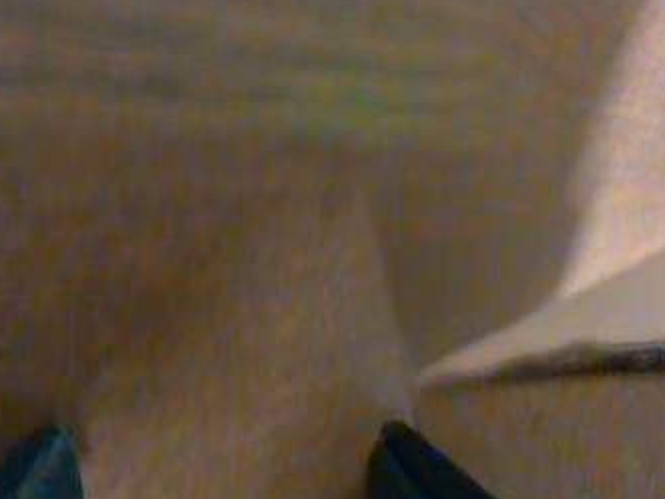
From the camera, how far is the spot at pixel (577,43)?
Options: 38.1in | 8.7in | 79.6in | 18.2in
8.7in
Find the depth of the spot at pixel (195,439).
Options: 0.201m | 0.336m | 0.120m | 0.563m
0.120m
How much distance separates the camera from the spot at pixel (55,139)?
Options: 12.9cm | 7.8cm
7.8cm
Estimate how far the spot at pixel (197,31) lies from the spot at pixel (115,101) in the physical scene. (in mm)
17mm.
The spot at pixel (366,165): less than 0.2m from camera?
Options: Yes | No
Yes
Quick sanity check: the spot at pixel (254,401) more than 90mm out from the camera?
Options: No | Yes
Yes
